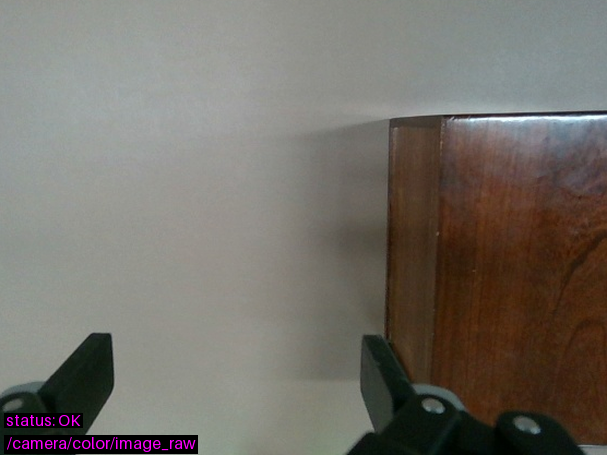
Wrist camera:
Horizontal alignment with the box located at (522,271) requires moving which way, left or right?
right
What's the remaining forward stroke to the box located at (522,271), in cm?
24.4 cm
